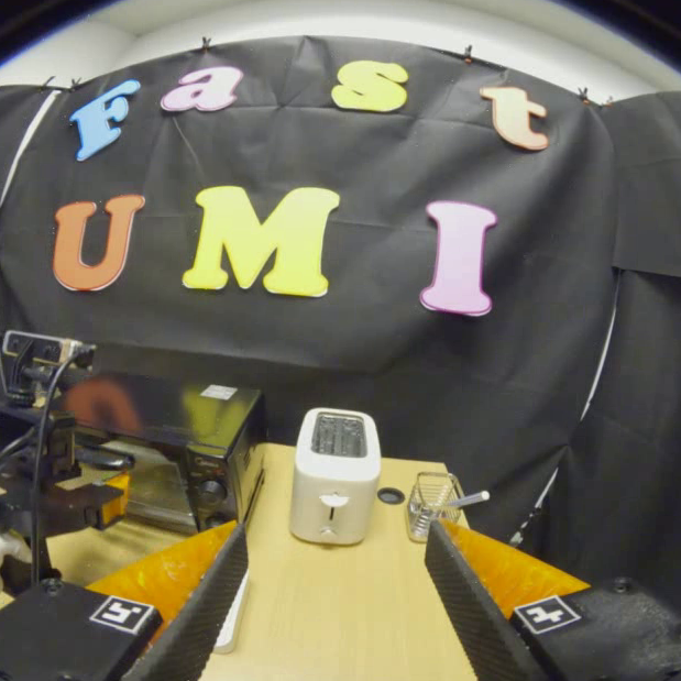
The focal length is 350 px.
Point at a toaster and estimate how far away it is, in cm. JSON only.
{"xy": [338, 440], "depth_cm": 53.9}
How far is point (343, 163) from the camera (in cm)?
65.6
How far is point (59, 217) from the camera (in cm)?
65.6
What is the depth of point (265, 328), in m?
0.79
